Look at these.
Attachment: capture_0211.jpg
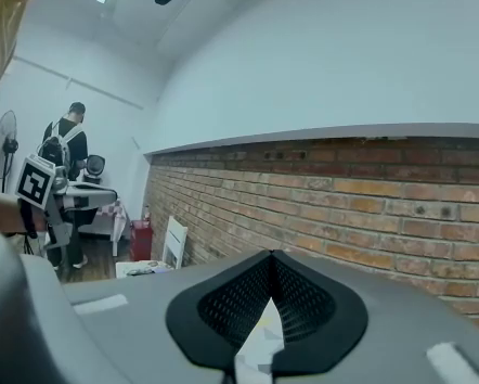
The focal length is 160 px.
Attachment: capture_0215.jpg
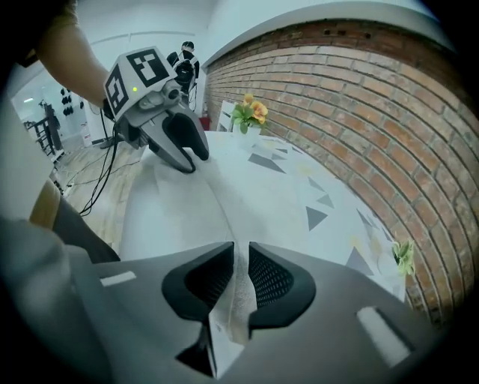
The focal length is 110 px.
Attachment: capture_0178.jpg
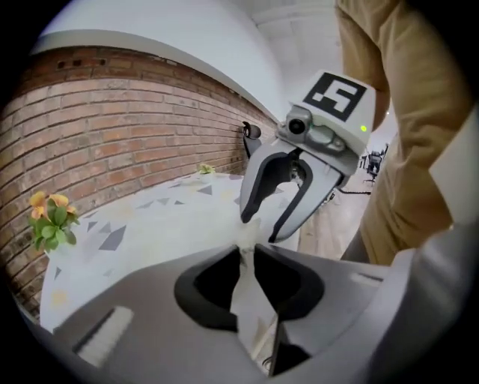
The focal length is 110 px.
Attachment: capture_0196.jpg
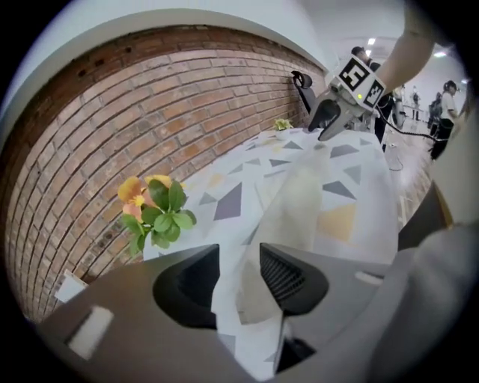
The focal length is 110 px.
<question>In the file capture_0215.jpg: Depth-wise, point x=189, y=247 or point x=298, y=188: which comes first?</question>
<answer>point x=189, y=247</answer>
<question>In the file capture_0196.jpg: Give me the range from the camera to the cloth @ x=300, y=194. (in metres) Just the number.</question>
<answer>0.20</answer>
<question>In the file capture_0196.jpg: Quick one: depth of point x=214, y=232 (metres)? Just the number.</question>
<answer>0.20</answer>
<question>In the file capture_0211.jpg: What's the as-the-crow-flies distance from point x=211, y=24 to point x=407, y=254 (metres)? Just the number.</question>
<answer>2.85</answer>
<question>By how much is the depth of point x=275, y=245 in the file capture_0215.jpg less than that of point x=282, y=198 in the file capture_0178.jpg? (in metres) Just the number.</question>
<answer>0.19</answer>
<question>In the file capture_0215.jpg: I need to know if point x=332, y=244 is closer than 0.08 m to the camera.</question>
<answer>No</answer>
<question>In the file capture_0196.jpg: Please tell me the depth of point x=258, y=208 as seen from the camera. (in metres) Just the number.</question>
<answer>0.21</answer>
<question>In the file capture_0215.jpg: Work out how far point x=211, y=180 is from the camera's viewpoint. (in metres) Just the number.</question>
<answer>0.20</answer>
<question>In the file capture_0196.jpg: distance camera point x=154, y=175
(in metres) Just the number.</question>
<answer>0.15</answer>
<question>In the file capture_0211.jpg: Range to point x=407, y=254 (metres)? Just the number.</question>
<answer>0.33</answer>
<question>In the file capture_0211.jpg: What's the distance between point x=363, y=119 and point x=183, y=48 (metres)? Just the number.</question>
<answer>3.11</answer>
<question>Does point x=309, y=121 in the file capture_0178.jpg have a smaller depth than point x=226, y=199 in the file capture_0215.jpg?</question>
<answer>Yes</answer>
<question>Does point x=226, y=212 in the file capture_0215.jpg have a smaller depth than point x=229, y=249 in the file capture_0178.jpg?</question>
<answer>No</answer>
